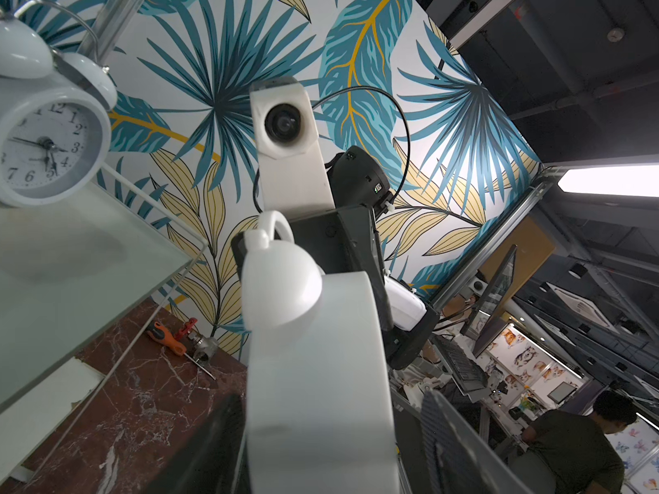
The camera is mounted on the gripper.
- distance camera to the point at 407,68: 0.672 metres
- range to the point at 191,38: 0.629 metres
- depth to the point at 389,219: 0.758 metres
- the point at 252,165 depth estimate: 0.698 metres
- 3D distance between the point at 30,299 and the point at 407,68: 0.765 metres
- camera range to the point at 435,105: 0.696 metres
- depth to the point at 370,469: 0.077 metres
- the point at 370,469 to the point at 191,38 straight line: 0.814 metres
